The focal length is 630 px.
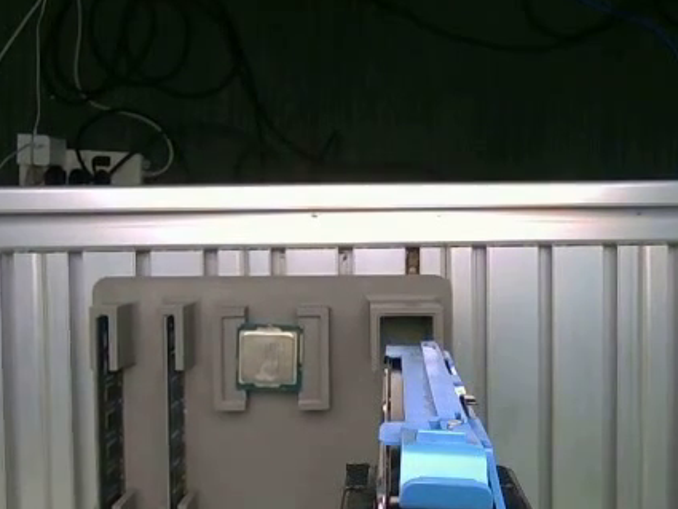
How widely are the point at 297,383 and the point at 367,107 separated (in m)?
0.93

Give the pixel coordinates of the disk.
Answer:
[428, 393]

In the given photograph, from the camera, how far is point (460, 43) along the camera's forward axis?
120.1cm

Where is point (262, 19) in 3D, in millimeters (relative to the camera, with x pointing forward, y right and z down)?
(1221, -145, -450)

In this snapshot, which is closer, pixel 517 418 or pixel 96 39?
pixel 517 418

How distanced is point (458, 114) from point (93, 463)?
98.2 cm

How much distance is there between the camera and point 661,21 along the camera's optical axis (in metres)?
1.18

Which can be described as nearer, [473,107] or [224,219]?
[224,219]

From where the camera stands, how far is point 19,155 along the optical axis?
1.21 metres

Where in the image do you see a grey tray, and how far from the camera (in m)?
[208,482], 0.376 m

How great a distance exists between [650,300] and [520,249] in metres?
0.09

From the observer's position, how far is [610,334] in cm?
37.1

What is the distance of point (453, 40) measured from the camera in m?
1.20

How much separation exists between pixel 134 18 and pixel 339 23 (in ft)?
1.28

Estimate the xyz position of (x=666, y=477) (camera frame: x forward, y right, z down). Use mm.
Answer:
(372, 202, 139)

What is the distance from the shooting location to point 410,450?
0.13 meters

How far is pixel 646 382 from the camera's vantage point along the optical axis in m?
0.37

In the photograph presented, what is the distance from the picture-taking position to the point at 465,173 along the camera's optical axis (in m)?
1.21

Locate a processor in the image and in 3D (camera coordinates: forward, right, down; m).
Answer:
(267, 358), at (0.361, -0.040, 0.058)
